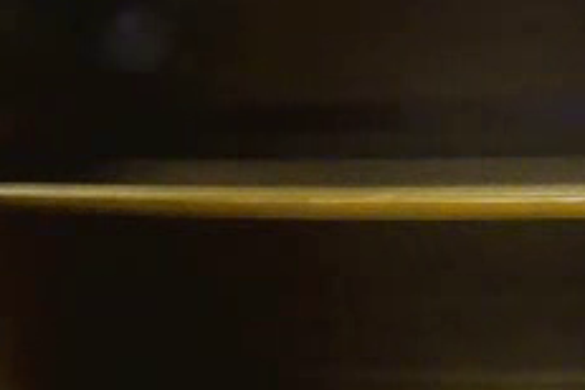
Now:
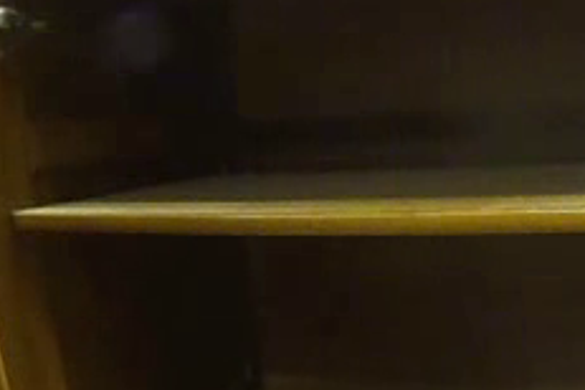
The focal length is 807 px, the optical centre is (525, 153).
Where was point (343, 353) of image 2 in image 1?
[245, 335]
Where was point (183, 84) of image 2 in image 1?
[100, 73]
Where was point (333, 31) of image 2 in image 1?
[243, 25]
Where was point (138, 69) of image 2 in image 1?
[58, 58]
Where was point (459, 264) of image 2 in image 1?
[357, 252]
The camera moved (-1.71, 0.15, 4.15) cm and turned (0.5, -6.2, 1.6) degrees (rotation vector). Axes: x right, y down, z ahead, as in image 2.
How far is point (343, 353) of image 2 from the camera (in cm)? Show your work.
Match in image 1: (245, 335)
Lens distortion: too large to triangulate
Estimated depth ≈ 88.0 cm
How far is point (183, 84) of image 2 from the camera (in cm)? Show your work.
Match in image 1: (100, 73)
Lens distortion: too large to triangulate
Estimated depth ≈ 74.4 cm
